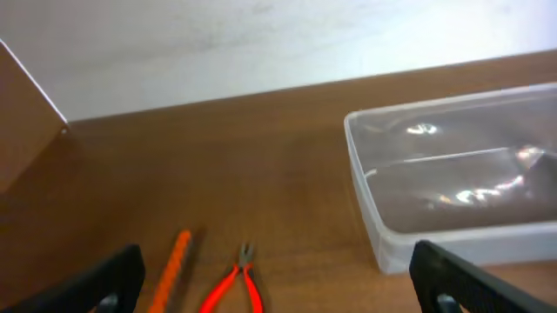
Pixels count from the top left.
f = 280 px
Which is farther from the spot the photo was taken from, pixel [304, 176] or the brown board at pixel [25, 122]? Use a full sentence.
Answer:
Ranking pixel [304, 176] and the brown board at pixel [25, 122] by depth, the farther comes out as the brown board at pixel [25, 122].
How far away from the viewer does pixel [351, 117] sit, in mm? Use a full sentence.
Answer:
Looking through the camera, pixel [351, 117] is about 358 millimeters away.
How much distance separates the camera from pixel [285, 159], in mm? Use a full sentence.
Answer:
Pixel [285, 159] has a depth from the camera of 469 millimeters.
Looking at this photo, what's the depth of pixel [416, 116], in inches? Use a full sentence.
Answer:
In this image, the depth of pixel [416, 116] is roughly 14.4 inches.
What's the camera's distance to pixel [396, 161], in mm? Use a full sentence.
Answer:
Pixel [396, 161] sits 419 millimeters from the camera.
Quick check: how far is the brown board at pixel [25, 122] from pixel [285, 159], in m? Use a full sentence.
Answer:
Between the brown board at pixel [25, 122] and pixel [285, 159], the distance is 0.561 meters.
